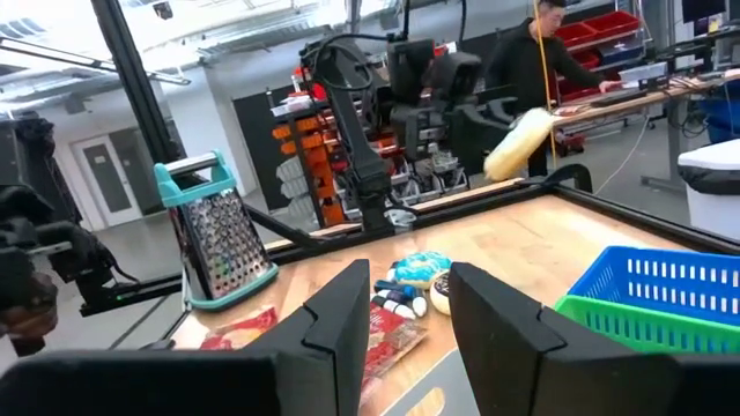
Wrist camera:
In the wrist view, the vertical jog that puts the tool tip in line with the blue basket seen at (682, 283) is 13.0 cm down.
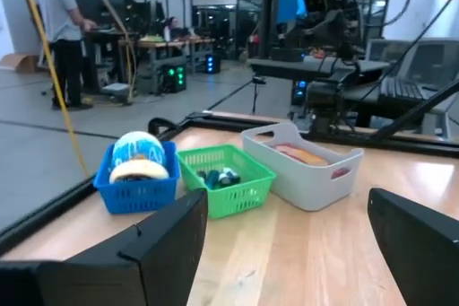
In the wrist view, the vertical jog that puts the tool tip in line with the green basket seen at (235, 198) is 15.8 cm down.
